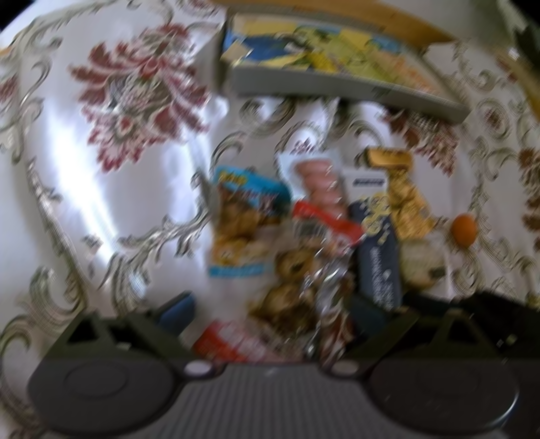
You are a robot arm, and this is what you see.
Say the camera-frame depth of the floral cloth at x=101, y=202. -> 14.9 cm
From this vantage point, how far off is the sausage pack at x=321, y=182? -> 21.2 cm
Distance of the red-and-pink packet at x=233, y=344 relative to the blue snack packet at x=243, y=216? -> 9.6 cm
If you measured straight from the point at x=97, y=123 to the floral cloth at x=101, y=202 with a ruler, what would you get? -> 7.3 cm
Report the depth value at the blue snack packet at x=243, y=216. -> 19.2 cm
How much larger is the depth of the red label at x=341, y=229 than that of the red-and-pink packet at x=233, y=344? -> 5.3 cm
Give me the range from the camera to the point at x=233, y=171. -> 20.1 cm
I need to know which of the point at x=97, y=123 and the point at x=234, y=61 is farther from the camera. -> The point at x=234, y=61
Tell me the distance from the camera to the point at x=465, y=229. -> 21.4 cm
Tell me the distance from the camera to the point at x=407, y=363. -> 5.5 cm
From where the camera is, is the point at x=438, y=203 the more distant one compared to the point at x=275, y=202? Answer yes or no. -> Yes
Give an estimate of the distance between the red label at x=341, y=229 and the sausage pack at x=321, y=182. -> 4.9 cm
